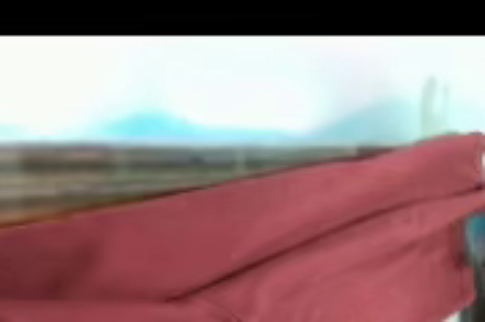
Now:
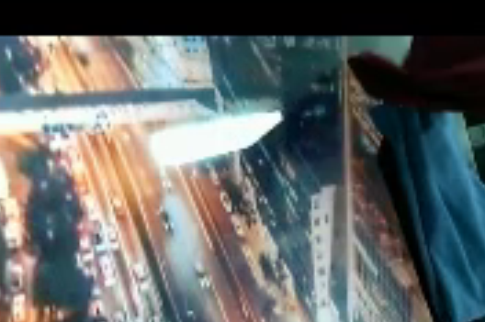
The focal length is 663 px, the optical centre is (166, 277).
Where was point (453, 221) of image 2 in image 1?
out of view
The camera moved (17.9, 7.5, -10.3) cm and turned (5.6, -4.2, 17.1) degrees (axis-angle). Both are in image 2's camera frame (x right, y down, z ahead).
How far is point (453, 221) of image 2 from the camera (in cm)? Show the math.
Same point in image 1: out of view, so can't triangulate
Estimated depth ~ 95.5 cm
